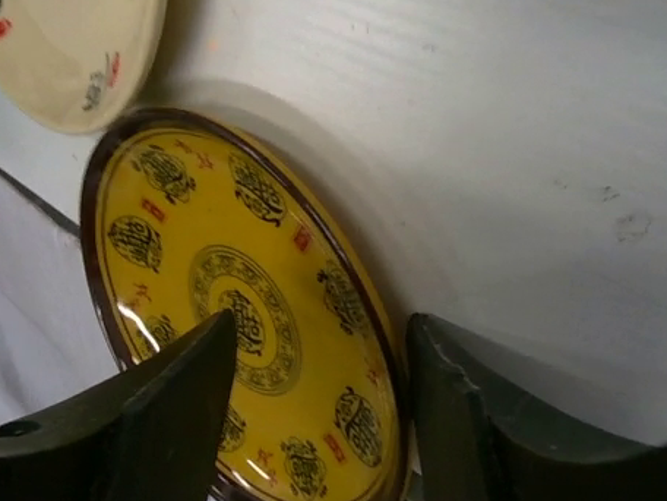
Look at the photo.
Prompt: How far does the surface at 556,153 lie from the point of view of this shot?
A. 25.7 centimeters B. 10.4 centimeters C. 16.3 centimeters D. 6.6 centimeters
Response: B

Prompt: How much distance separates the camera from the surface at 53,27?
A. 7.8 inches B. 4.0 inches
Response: A

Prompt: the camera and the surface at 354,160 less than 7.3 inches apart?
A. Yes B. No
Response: A

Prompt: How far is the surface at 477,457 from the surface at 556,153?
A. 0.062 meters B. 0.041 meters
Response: A

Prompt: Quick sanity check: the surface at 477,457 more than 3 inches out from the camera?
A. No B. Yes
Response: A

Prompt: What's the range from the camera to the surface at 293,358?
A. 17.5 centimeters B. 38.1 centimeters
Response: A

